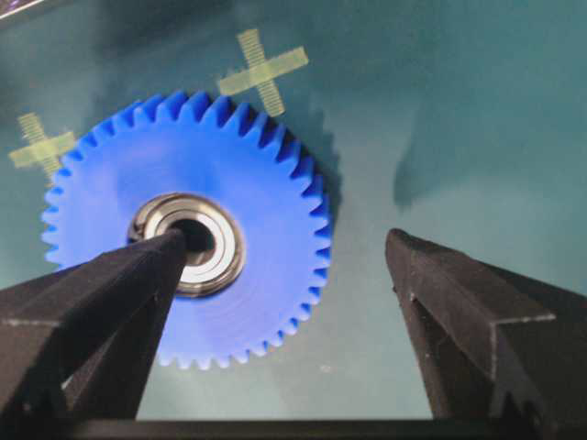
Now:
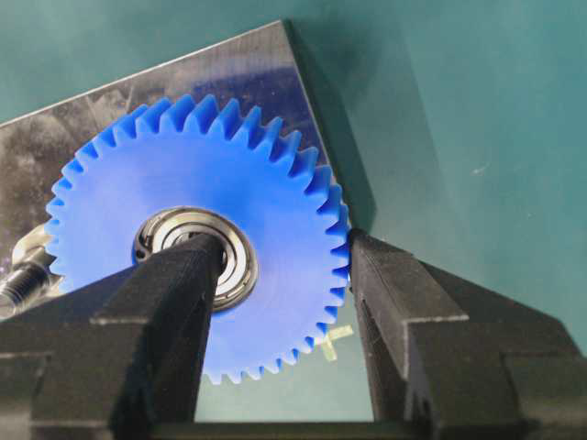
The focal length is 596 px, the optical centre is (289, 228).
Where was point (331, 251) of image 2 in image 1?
moved
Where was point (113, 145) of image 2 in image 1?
moved
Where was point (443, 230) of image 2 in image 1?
out of view
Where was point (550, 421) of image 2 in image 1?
on the gripper
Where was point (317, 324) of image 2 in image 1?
moved
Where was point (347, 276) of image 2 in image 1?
moved
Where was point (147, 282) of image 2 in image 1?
on the gripper
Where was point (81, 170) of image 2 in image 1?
moved
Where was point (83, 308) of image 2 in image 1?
on the gripper
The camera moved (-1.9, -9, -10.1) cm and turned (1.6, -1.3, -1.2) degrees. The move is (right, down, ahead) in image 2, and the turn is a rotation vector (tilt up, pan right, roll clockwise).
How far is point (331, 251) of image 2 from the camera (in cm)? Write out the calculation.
Same point in image 1: it moved, so can't triangulate
Estimated depth ~ 15.4 cm
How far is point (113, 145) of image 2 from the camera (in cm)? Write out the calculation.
Same point in image 1: it moved, so can't triangulate
Estimated depth ~ 14.7 cm
